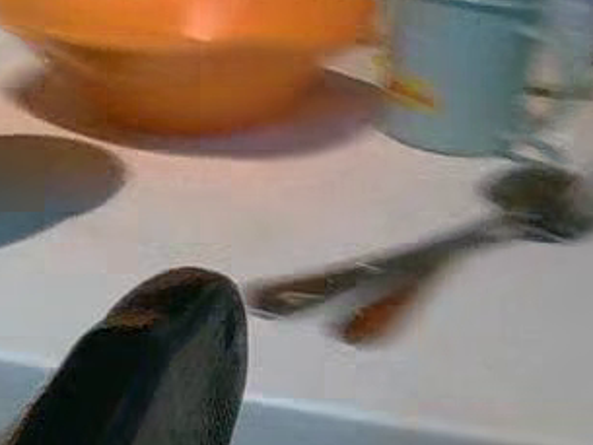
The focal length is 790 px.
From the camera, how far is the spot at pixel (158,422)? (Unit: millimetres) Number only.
74
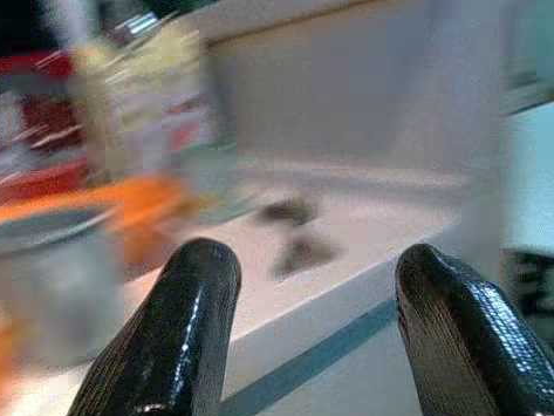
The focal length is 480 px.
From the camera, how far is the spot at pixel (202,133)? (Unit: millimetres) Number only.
608
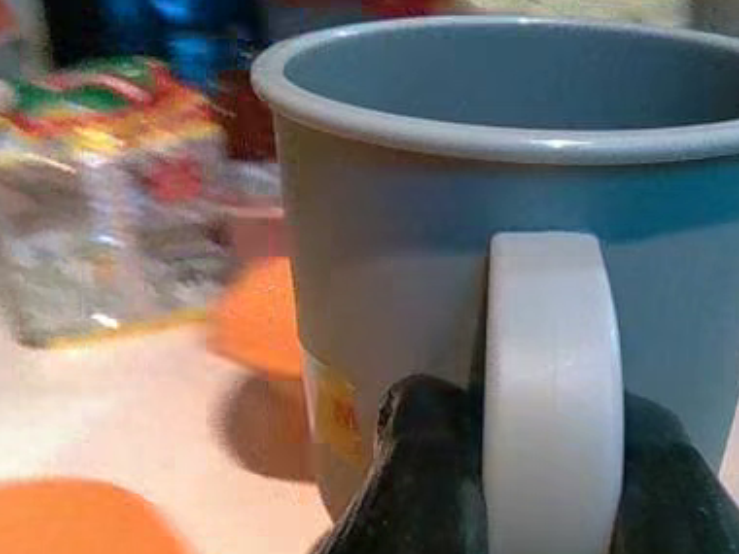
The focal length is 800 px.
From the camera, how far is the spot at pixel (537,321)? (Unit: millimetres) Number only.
76
